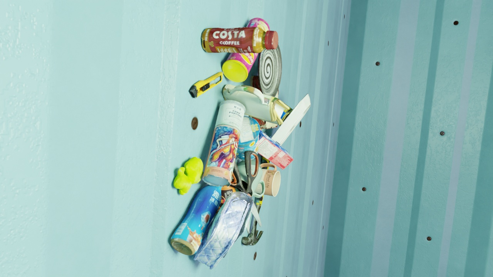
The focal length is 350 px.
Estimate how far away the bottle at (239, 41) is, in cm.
80.8
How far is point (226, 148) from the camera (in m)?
0.85
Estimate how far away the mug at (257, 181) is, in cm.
104.9
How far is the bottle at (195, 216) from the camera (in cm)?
84.9
